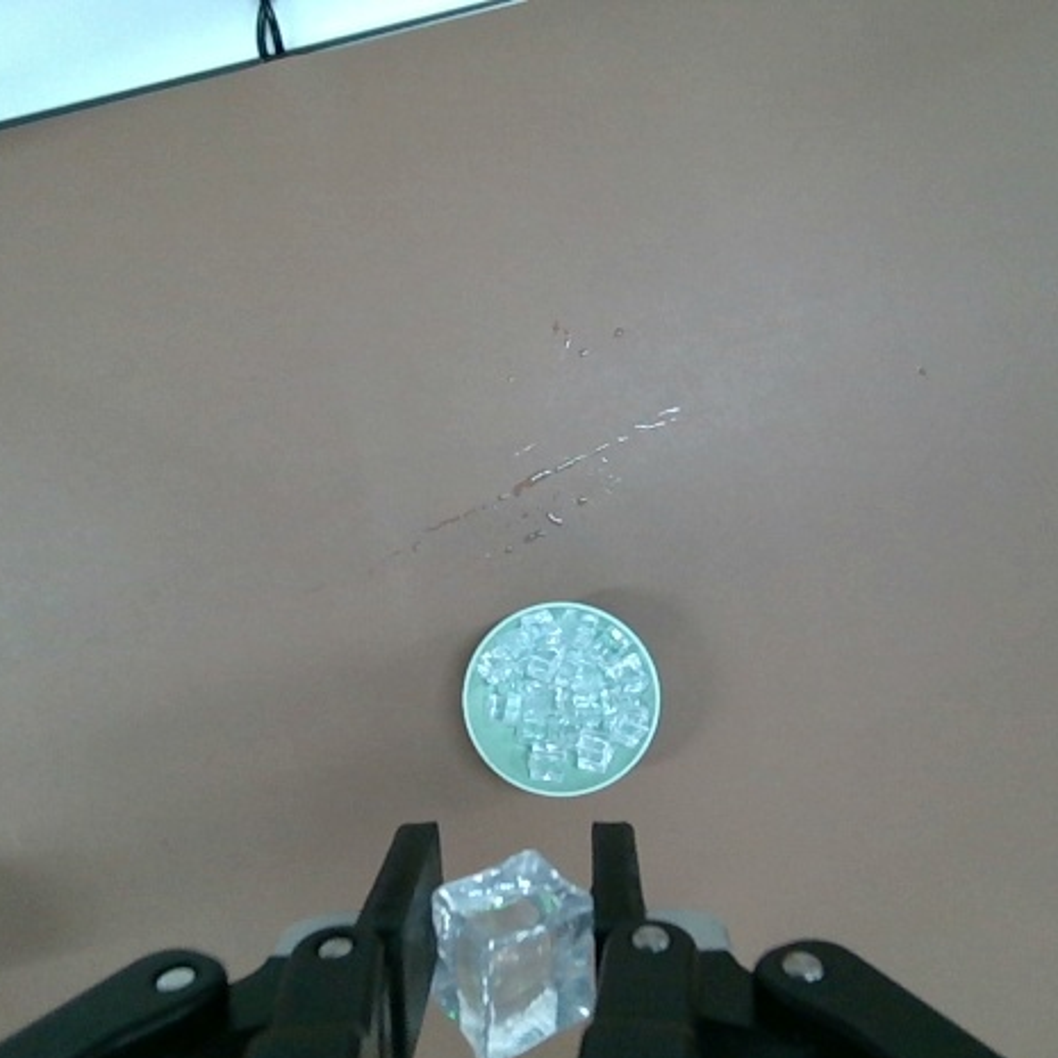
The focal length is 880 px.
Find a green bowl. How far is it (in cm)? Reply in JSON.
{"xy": [563, 695], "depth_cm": 62.1}
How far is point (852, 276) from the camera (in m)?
0.635
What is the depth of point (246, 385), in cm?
64.1
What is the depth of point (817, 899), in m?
0.663
